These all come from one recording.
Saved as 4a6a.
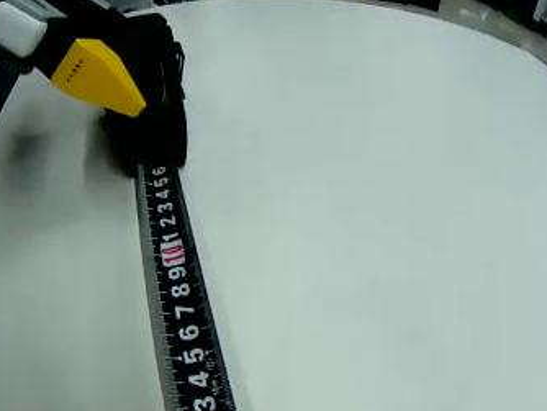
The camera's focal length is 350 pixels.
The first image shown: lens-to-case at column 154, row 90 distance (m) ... 0.17
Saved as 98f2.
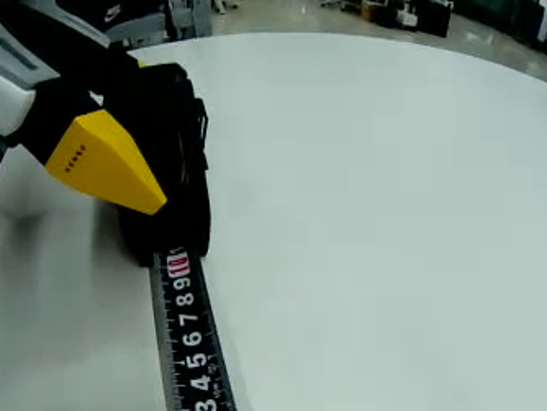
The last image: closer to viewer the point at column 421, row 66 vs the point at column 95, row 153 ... point at column 95, row 153
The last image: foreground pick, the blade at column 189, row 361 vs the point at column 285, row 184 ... blade at column 189, row 361
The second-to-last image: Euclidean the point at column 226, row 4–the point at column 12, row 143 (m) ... 0.39
